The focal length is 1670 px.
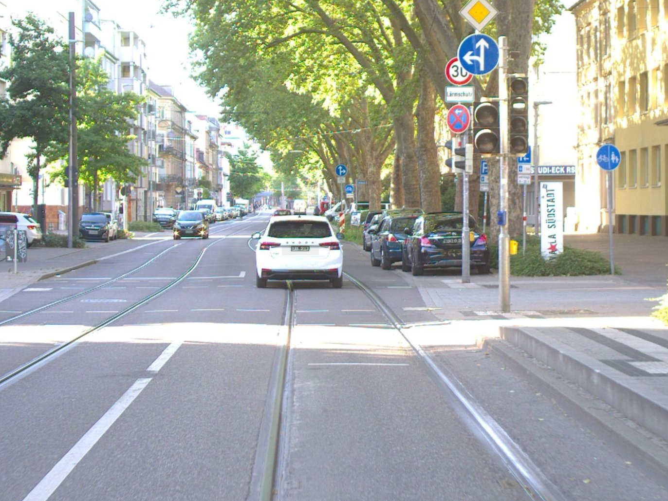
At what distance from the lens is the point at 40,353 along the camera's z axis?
59.9ft

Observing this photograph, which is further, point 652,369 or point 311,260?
point 311,260

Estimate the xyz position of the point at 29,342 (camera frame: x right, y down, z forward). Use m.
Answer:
(-3.62, 1.08, 19.82)

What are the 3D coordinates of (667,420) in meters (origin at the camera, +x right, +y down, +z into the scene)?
(2.00, 1.01, 10.06)

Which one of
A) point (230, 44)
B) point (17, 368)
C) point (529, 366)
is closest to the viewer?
point (529, 366)

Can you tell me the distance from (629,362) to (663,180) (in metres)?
62.4

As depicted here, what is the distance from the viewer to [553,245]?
37.9 meters

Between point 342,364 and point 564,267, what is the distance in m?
21.4

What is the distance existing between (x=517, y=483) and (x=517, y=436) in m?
1.92

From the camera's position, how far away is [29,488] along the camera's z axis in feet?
30.3

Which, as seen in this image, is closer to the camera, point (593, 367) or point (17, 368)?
point (593, 367)

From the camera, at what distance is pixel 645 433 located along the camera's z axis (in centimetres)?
1050

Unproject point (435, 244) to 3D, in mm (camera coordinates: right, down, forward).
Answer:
(2322, -131, 38263)

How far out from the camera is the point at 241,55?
76.6 metres

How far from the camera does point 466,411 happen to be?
13.0 meters

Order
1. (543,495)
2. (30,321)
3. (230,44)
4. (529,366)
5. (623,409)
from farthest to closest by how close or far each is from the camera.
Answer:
1. (230,44)
2. (30,321)
3. (529,366)
4. (623,409)
5. (543,495)

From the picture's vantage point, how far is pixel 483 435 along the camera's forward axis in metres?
11.7

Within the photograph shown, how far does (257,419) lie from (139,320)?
11578 millimetres

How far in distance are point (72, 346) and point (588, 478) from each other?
411 inches

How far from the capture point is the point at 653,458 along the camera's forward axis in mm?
9508

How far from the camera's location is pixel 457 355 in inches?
697

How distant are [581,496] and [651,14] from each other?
230ft

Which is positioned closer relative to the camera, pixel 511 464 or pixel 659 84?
pixel 511 464
